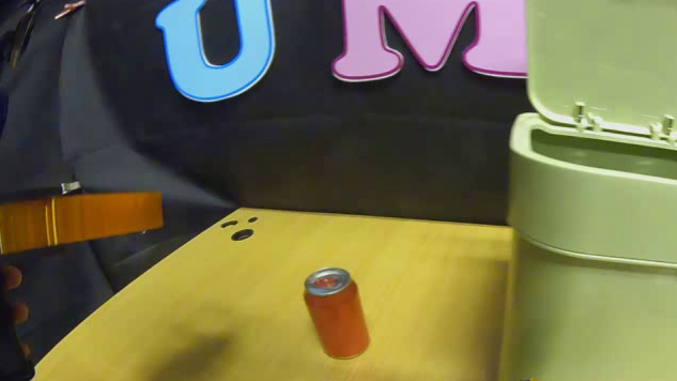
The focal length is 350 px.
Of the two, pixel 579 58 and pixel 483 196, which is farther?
pixel 483 196

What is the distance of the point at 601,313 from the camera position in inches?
5.07

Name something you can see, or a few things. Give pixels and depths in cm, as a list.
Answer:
- bin [652, 276]: 10.7 cm

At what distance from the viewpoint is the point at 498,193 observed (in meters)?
0.565

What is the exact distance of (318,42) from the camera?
524mm

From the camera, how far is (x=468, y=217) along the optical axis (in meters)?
0.627

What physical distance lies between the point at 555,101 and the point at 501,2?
235mm

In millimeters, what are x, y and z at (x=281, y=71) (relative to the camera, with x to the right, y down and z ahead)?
(-112, -244, 582)

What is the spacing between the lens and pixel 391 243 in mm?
645

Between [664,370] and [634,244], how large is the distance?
12.7 cm

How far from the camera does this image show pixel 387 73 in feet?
1.673

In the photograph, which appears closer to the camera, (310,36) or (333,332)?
(333,332)

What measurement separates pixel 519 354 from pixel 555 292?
74 millimetres

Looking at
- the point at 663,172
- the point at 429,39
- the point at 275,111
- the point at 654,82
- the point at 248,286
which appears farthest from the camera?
the point at 275,111

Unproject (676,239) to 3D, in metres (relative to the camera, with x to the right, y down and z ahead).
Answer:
(0.147, 0.017, 0.095)

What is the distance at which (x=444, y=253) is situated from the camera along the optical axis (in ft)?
1.898

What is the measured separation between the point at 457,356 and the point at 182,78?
736mm

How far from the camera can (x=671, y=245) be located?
0.097 m
